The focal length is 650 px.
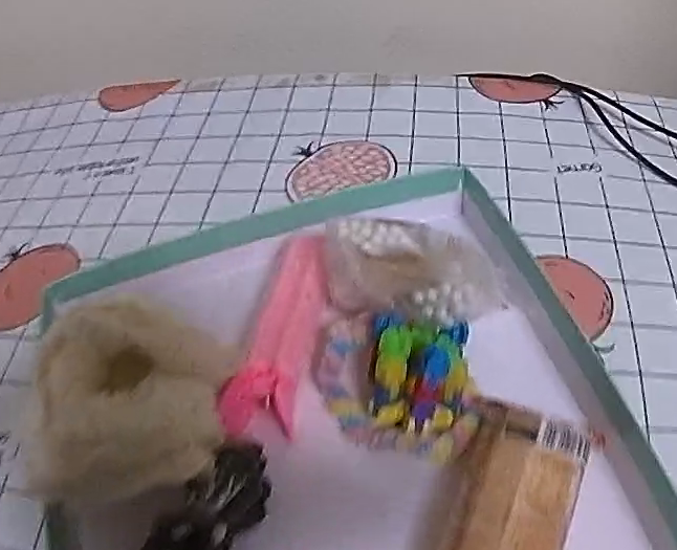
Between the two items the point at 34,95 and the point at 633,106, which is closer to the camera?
the point at 633,106

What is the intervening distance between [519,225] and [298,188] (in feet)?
0.428

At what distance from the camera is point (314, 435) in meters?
0.266

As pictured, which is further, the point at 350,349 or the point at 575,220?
the point at 575,220

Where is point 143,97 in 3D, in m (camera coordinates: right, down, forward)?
(-0.154, -0.144, 0.484)

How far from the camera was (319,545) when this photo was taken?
0.233m

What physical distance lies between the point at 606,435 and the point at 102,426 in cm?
19.5

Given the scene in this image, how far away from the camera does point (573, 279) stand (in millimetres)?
317

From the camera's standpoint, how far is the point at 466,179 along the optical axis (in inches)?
13.10

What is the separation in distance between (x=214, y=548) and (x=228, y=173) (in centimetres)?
25.4

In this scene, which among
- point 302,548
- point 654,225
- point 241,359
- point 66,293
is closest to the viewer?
point 302,548

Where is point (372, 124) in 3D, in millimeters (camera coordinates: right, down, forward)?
(22, -101, 423)

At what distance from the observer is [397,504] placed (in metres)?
0.241

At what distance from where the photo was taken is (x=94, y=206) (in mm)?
397

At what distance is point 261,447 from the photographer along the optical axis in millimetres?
241

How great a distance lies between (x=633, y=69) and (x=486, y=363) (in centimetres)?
33.4

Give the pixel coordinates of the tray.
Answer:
[574, 320]

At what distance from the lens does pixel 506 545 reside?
0.200 meters
